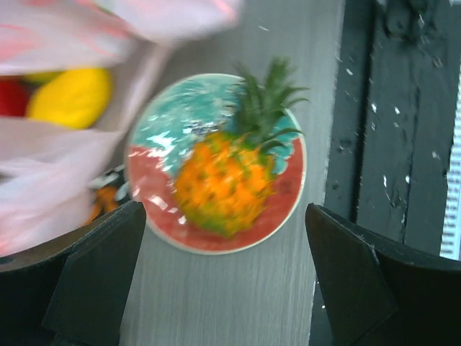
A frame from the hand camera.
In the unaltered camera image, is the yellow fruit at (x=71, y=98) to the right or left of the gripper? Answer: Left.
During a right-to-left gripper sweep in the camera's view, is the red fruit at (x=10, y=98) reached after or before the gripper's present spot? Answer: After.
